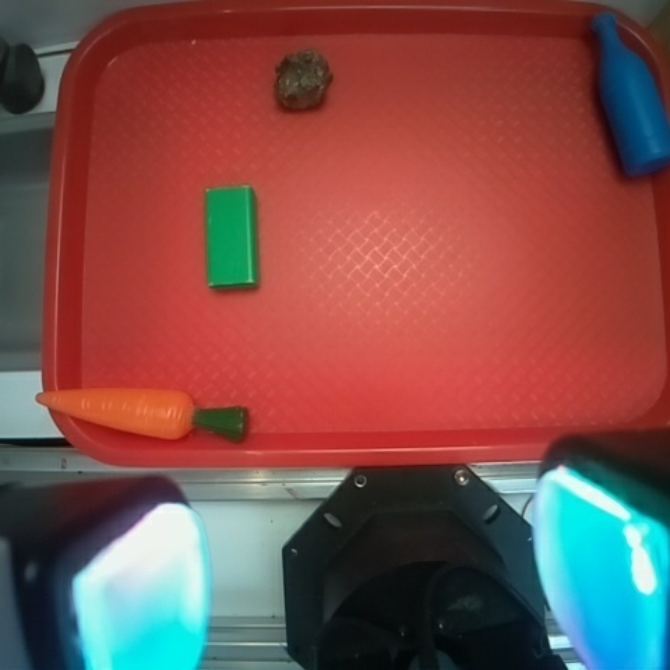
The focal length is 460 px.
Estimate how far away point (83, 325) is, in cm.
27.9
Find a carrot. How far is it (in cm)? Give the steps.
Position in the image: (133, 411)
Opposite edges: (140, 435), (145, 389)
Size in pixels = √((145 − 140)² + (435 − 389)²) = 46 px
True size ≈ 2.6 cm
Depth = focal length × true size / size in pixels = 460 × 2.6 / 46 = 26.0 cm
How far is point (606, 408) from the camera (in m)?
0.281
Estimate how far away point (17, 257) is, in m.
0.284
